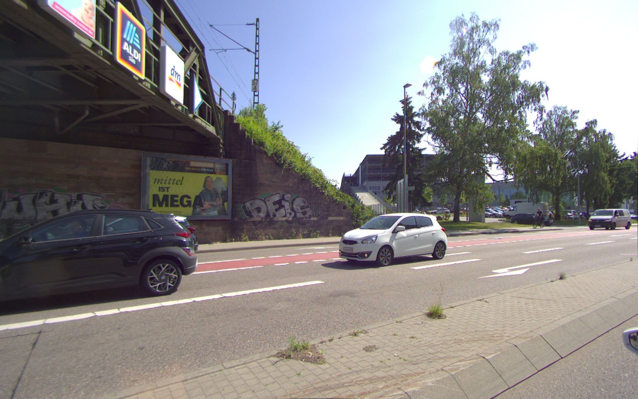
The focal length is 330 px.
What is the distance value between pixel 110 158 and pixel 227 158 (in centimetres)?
479

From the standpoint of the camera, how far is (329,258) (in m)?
10.4

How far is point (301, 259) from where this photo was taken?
10328 millimetres

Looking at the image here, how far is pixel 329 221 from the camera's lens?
19676mm

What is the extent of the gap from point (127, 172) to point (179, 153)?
2244 mm

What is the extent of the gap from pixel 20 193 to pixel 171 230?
9.98 m

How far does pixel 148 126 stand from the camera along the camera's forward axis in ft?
51.3

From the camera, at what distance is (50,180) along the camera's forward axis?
12519 millimetres

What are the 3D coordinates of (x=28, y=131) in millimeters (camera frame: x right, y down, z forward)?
(-12083, -2766, 13468)

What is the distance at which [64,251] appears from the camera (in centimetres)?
531

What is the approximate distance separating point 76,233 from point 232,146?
12.1 meters

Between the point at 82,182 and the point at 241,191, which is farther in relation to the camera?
the point at 241,191

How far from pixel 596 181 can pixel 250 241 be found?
48.1 m

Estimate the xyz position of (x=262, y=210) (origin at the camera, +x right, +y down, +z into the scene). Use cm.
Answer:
(-312, 42, 1735)

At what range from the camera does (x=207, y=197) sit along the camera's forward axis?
1553cm

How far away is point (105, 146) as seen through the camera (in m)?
13.5

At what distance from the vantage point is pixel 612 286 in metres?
5.41

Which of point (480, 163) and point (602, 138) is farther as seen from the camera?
point (602, 138)

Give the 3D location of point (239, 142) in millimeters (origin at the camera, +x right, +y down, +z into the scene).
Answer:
(-4322, -3017, 17188)

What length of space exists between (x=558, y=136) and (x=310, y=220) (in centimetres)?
4170

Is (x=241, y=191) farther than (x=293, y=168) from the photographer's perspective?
No

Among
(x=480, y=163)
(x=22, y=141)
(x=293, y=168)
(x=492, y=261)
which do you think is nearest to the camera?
(x=492, y=261)

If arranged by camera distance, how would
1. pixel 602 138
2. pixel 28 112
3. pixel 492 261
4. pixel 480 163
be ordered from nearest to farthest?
1. pixel 492 261
2. pixel 28 112
3. pixel 480 163
4. pixel 602 138
